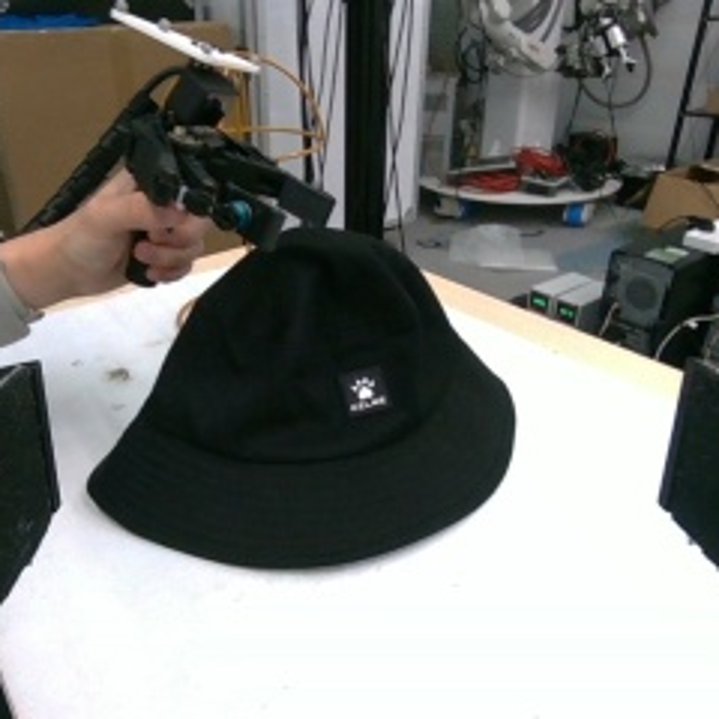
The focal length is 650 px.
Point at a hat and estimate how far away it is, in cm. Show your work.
Position in the image: (313, 435)
Endpoints: (243, 564), (420, 272)
Size in the image = √((420 − 243)² + (564 − 272)²) = 341 px
Physical size ≈ 22.7 cm
Depth = focal length × physical size / size in the image = 650 × 22.7 / 341 = 43.3 cm
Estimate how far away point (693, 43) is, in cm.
318.5
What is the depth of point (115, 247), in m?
0.43
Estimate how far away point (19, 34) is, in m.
1.78
